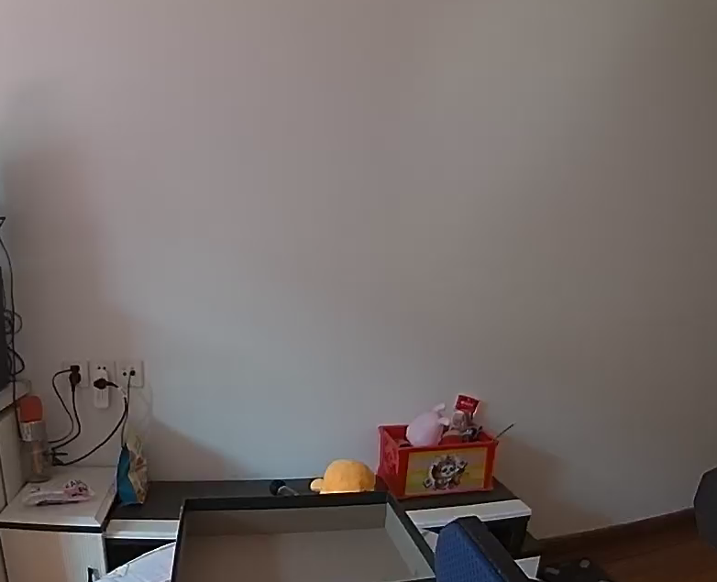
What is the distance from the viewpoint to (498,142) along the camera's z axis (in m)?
1.863

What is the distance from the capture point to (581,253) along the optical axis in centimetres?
194.8

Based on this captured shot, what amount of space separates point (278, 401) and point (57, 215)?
35.17 inches

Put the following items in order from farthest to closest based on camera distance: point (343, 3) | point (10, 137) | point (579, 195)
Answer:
point (579, 195)
point (343, 3)
point (10, 137)

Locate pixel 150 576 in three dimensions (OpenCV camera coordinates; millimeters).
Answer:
(-227, 332, 561)

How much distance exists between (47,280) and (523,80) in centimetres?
174.9

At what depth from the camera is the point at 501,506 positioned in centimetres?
153.7

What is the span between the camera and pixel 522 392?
74.85 inches

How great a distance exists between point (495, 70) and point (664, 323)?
115.4cm

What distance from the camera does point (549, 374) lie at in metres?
1.926

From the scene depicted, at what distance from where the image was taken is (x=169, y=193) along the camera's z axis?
1.607 m

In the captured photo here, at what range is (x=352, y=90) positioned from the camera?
5.710ft

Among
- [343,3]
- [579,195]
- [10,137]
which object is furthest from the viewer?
[579,195]

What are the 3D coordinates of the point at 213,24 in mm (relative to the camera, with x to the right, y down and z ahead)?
(-410, -867, 1633)

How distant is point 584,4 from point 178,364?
2088mm

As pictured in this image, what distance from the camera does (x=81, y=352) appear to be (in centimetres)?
155.0

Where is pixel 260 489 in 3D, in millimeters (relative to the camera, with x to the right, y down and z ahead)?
(-276, 591, 1592)

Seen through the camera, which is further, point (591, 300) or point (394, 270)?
point (591, 300)

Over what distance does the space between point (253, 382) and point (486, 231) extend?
90.6 centimetres

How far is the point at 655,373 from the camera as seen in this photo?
2.054 meters

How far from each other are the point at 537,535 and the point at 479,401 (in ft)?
2.053

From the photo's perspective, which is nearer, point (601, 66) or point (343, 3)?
point (343, 3)
